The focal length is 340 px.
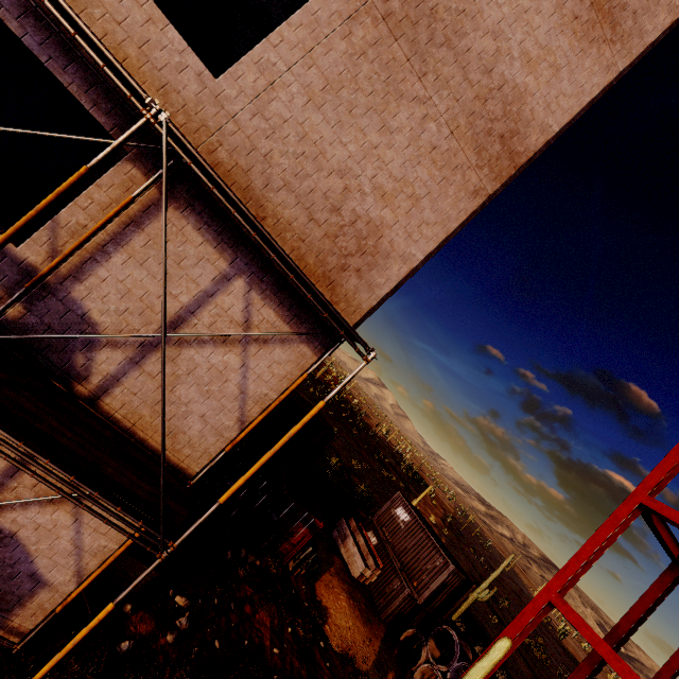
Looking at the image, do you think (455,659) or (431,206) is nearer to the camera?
(431,206)

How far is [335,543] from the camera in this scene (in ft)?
70.0

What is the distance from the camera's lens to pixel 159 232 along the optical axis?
18.3 feet

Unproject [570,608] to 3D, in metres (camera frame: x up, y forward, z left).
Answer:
(-7.54, 9.52, -6.47)

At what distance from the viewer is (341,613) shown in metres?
15.5

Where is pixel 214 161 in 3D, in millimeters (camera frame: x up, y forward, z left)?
(2928, 5594, 2054)

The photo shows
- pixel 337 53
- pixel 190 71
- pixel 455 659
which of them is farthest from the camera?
pixel 455 659

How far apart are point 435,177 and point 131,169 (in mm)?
5317

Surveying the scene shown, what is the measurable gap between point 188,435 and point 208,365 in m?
1.38

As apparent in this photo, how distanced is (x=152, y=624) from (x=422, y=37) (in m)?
14.2

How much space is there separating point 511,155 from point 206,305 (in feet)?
22.1

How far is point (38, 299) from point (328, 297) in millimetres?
4645

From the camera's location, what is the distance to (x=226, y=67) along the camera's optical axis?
1182 cm

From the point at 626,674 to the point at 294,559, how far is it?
457 inches

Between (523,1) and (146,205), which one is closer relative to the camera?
(146,205)

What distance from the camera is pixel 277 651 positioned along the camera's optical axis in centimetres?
1102

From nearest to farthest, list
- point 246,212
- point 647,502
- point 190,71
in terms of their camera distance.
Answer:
1. point 246,212
2. point 190,71
3. point 647,502

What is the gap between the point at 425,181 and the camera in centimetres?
658

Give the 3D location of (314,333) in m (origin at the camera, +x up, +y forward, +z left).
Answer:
(0.11, 6.35, 0.47)

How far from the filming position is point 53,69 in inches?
191

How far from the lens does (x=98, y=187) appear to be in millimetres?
5246

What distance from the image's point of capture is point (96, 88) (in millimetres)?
5023
